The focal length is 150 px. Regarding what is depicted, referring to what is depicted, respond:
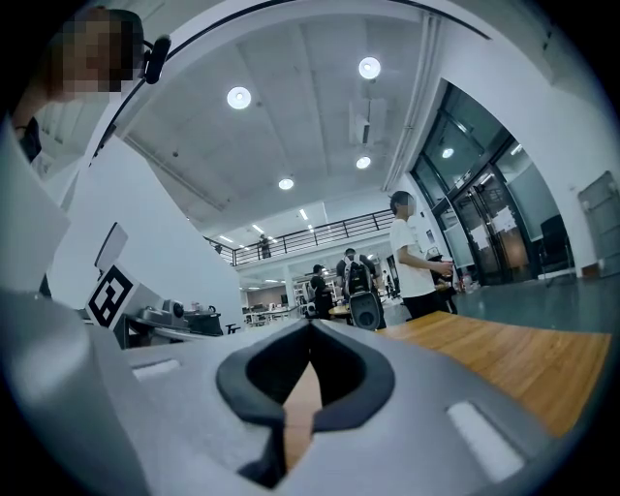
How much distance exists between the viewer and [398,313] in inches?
143.14

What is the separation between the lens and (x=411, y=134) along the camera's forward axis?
10.748 ft

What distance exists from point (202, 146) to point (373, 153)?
240.04 inches

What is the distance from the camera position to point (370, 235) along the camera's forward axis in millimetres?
5181

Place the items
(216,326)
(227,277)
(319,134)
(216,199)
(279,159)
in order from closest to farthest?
(216,326), (227,277), (319,134), (279,159), (216,199)

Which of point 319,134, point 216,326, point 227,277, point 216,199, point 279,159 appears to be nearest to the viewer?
point 216,326

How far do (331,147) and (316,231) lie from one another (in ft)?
10.657

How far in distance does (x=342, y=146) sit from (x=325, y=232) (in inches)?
131.77

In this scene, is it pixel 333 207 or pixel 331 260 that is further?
pixel 333 207

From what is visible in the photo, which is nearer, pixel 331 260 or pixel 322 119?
pixel 322 119

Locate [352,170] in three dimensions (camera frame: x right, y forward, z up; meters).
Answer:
(1.685, 5.574, 3.213)

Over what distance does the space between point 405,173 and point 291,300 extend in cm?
642.5

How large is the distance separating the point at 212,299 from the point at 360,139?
5.543m

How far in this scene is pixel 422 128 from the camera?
282.2 cm

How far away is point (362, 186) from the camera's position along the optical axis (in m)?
6.253

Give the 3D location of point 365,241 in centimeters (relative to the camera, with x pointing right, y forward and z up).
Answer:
(200.2, 522.8, 18.5)

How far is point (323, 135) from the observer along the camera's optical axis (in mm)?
4204

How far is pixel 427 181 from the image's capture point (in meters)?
4.005

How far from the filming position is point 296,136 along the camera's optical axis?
410.7cm

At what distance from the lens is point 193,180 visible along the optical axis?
452.6cm

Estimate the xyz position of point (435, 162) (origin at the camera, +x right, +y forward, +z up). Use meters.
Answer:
(3.832, 3.323, 2.622)

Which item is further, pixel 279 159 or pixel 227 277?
pixel 279 159

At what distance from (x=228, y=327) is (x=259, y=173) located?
16.994ft
